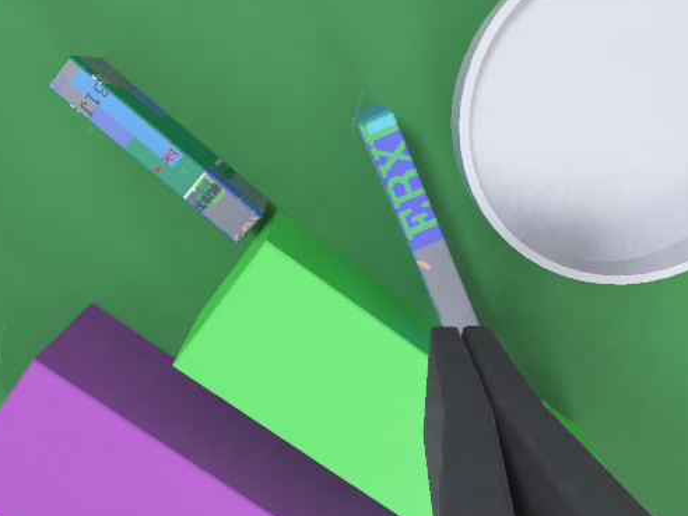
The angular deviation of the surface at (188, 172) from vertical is 90 deg.
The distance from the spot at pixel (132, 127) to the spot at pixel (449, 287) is 12.9 cm.
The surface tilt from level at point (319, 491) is 90 deg.
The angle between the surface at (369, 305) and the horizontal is 89 deg.
